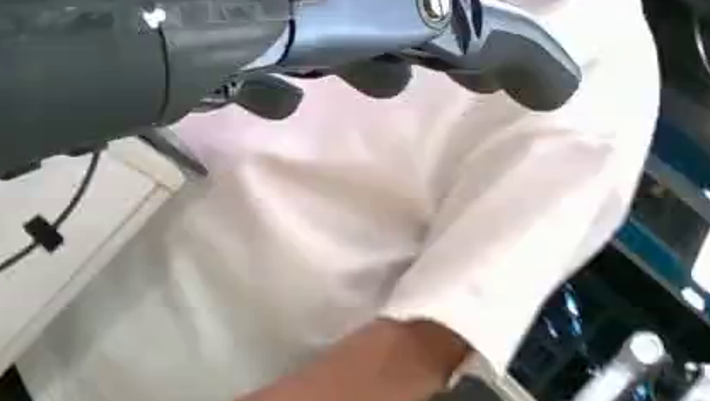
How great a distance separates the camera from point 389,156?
2.096 ft

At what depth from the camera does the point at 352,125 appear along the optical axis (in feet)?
2.138

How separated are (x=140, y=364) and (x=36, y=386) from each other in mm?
99

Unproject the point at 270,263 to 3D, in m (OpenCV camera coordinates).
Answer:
(-0.072, 0.055, 0.638)

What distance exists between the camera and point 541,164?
58.4 cm

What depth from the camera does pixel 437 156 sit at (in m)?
0.631

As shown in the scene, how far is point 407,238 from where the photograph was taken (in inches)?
25.30

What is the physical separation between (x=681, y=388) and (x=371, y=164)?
1.486 meters

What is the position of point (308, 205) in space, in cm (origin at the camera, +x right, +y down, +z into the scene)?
(-4.0, 0.5, 64.9)

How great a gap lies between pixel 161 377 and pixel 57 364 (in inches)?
3.95

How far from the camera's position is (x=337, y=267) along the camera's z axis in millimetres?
632

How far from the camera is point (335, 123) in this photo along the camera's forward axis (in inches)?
25.84

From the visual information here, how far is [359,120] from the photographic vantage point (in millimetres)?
652

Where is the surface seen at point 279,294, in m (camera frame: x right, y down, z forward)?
(-0.065, 0.081, 0.634)

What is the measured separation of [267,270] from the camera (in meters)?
0.638
